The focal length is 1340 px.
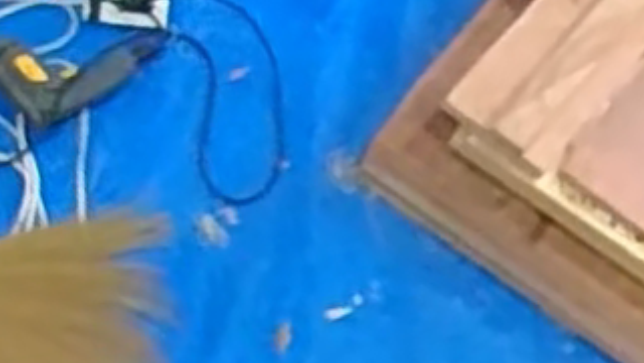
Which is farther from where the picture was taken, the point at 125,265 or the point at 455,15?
the point at 455,15

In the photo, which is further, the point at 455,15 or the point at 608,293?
the point at 455,15

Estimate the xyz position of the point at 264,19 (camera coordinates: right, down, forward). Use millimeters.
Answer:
(-83, -235, 1945)

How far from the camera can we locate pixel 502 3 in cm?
189.4

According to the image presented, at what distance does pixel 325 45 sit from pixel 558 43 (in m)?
0.346

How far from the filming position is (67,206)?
1770mm

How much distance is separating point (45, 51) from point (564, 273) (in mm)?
749

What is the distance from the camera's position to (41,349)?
1634 mm

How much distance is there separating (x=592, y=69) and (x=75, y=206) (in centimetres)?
69.9

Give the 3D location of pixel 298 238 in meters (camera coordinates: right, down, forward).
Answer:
(-0.031, 0.076, 1.791)

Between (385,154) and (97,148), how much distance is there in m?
0.387

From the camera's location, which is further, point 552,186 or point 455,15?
point 455,15

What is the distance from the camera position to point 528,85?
5.734 ft

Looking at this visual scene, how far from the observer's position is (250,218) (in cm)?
179.9

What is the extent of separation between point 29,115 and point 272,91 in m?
0.339

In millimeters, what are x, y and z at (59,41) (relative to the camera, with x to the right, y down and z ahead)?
(-365, -195, 1840)

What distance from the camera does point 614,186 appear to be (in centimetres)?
169.4

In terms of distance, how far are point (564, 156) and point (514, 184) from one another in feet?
0.233

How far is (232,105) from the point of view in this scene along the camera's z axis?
1858mm

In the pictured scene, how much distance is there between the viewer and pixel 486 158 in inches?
68.04

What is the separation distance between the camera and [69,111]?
1.794m
